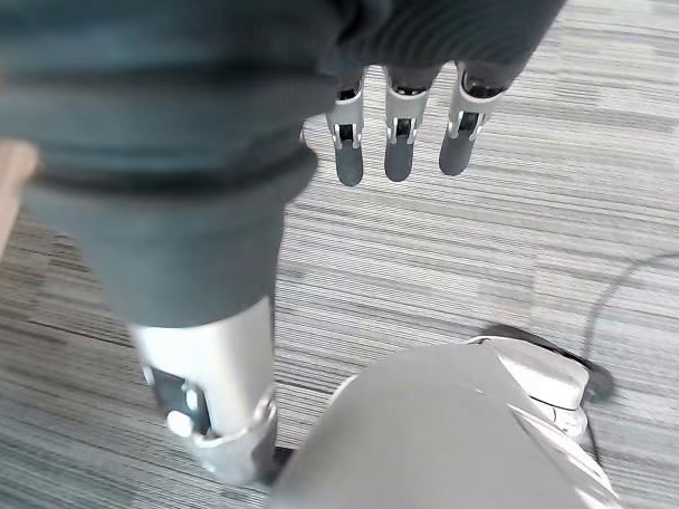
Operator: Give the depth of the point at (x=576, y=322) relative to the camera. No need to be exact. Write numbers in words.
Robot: Fifty-one centimetres.
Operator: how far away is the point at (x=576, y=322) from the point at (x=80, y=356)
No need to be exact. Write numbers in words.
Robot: Seventy-nine centimetres.
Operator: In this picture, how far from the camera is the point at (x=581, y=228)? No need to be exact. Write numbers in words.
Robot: Fifty-four centimetres.
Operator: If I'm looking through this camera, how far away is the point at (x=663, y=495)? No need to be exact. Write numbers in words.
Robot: Forty-six centimetres.
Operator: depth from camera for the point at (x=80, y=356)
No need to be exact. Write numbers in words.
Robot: Fifty-nine centimetres.
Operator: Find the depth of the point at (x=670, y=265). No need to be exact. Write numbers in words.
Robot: Fifty-two centimetres.
